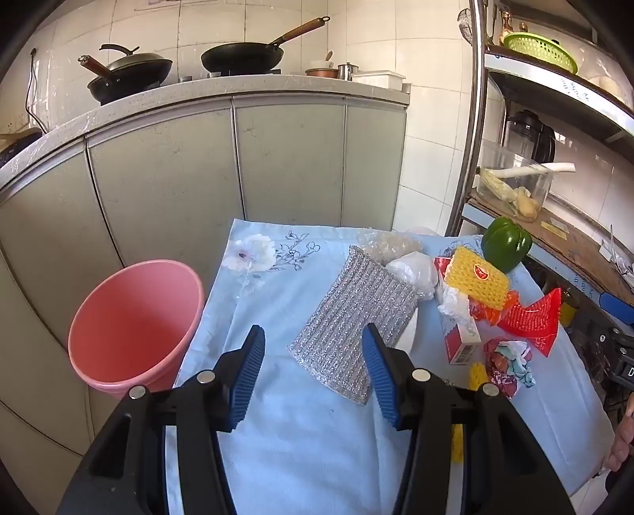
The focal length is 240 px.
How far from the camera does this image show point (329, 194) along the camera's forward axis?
2.841 feet

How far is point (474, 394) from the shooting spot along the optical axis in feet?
0.219

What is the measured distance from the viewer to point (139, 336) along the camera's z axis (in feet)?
1.119

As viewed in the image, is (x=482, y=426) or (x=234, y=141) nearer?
(x=482, y=426)

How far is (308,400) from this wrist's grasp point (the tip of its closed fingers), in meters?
0.097

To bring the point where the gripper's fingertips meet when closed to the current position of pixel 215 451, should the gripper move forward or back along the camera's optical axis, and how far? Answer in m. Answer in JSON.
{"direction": "back", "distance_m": 0.083}

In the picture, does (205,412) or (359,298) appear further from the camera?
(359,298)

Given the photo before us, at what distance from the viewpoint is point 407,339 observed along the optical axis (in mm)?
214

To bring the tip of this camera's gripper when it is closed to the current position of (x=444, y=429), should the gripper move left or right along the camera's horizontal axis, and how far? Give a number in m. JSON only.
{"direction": "right", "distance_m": 0.037}

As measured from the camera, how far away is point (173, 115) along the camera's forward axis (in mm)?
427

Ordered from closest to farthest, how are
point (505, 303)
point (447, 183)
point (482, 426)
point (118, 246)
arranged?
point (482, 426) < point (505, 303) < point (118, 246) < point (447, 183)

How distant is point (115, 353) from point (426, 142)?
3.975 ft

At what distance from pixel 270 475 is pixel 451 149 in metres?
1.094

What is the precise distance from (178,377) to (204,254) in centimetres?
55.9

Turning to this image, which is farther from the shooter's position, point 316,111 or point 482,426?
point 316,111

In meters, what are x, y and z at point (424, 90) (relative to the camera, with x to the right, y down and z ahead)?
(0.460, -0.751, 0.744)

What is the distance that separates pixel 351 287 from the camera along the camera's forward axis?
222 millimetres

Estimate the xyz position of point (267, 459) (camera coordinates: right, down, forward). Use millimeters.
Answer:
(-36, 145, 143)

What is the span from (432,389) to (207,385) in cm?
7.5

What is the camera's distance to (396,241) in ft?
1.037

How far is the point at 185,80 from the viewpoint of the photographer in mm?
458

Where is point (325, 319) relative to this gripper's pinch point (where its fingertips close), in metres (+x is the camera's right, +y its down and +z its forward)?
(0.009, 0.011, 0.086)

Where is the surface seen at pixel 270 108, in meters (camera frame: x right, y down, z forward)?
(-0.125, -0.447, 0.567)

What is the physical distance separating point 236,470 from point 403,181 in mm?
1197

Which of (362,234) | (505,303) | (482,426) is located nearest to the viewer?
(482,426)

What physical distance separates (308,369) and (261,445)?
8.4cm

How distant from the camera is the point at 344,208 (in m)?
0.951
